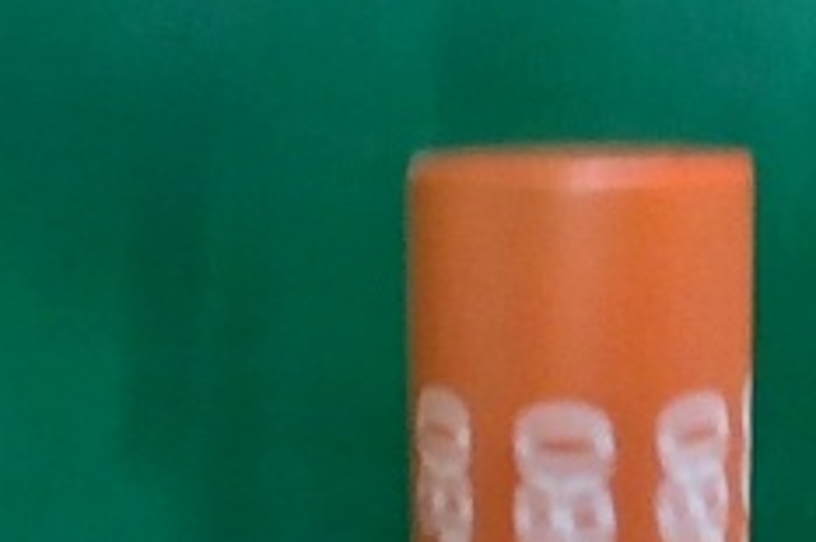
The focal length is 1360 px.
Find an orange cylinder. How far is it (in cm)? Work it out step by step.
Position in the image: (579, 274)
Endpoints: (415, 487), (747, 487)
Apparent size = 747 − 415 = 332 px
Physical size ≈ 4.0 cm
Distance from the camera = focal length × physical size ÷ apparent size = 1360 × 4.0 ÷ 332 = 16.4 cm
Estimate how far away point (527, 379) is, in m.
0.15
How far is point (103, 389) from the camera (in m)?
0.19
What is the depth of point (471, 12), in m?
0.19
